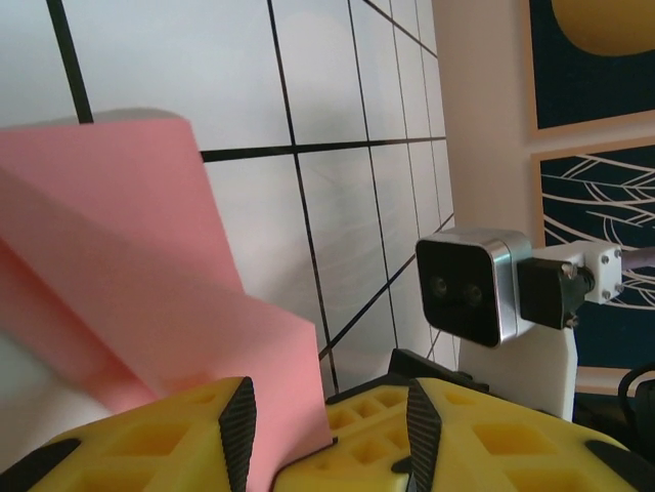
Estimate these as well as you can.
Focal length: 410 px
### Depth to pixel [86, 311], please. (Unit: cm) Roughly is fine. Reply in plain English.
In this image, the depth of pixel [86, 311] is roughly 10 cm.

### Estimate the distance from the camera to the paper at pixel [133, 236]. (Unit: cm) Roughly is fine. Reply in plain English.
The paper at pixel [133, 236] appears at a camera distance of 11 cm.

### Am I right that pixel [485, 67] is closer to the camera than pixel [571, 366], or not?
No

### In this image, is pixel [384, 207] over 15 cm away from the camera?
Yes

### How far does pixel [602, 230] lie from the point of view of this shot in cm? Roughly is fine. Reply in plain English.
The depth of pixel [602, 230] is 54 cm.

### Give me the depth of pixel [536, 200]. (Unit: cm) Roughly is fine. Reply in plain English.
From the viewpoint of this photo, pixel [536, 200] is 55 cm away.

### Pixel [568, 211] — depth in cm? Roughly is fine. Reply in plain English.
Looking through the camera, pixel [568, 211] is about 55 cm away.

